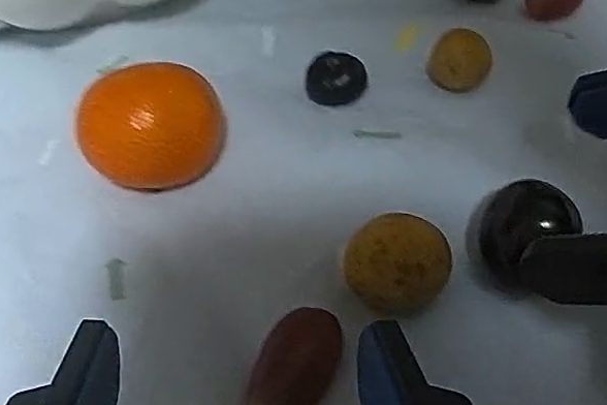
Operator: the depth at the orange fruit at (150, 126)? Roughly is fine. Spell it out.
Robot: Eighteen centimetres.
Operator: Measure the width of the orange fruit at (150, 126) from the image. Roughly is fine. Spell it out.
Robot: Five centimetres.
